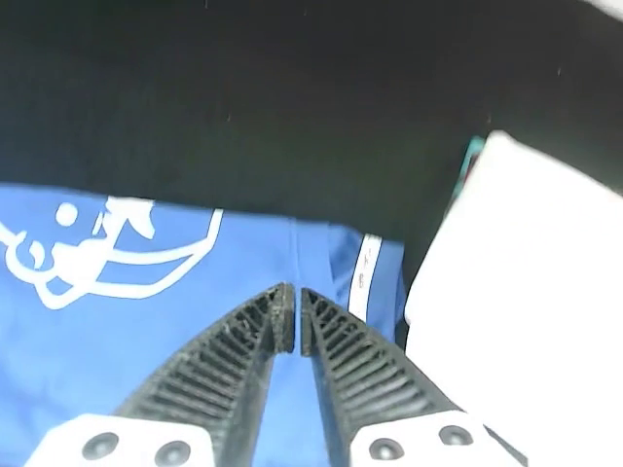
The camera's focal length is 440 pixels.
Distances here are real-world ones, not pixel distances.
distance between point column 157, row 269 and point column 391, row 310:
5.9 inches.
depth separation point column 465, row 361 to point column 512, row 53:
2.7 inches.
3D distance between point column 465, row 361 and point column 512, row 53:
8.4 inches.
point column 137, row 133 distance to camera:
11.3 inches.
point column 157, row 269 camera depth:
10.8 inches.
